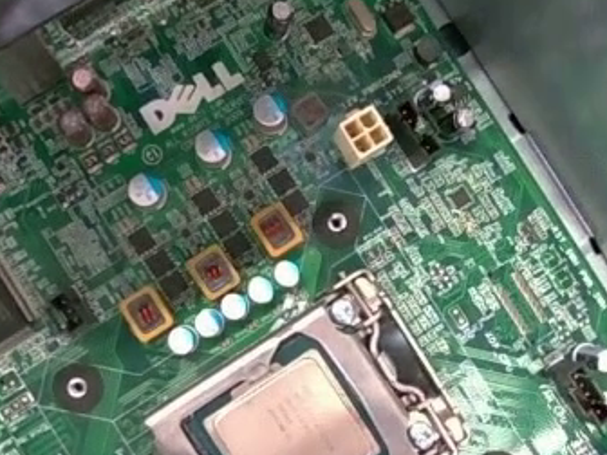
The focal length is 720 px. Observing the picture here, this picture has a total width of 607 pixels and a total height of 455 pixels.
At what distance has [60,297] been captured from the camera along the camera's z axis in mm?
164

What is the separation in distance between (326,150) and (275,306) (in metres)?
0.04

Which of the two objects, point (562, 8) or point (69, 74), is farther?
point (69, 74)

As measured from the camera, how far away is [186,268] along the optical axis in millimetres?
170

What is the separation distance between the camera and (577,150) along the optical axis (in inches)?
7.15

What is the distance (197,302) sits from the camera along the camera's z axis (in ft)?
0.57

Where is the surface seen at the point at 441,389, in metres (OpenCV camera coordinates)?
(0.034, 0.040, 0.176)

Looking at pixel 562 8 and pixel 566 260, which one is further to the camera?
pixel 566 260

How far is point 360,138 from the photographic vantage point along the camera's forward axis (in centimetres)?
17.3

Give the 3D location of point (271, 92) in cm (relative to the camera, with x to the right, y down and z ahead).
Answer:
(-0.8, -3.4, 18.4)

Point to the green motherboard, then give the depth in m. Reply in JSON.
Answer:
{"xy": [55, 410], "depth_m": 0.169}

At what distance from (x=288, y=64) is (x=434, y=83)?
3.7cm

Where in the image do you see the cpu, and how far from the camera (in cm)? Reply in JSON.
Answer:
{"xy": [297, 445], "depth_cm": 16.8}

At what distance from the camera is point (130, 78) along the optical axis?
0.596 feet

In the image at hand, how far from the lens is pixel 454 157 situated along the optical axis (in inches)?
7.36

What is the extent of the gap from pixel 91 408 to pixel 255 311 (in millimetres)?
47

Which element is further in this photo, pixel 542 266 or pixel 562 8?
pixel 542 266

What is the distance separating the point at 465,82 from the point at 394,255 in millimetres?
49

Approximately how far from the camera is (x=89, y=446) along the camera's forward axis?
16.9 cm
